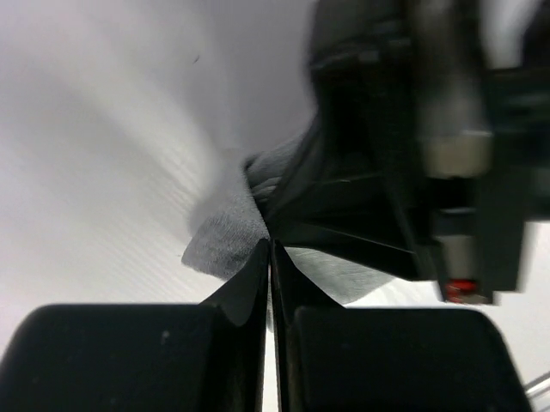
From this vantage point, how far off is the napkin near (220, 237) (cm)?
15.1 cm
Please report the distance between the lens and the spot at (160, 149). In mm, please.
154 mm
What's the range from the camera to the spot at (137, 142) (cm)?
15.1 cm
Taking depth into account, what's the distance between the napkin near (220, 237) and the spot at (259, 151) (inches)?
1.8 in
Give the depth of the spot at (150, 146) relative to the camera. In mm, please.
152 mm
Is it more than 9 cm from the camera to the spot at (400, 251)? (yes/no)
yes
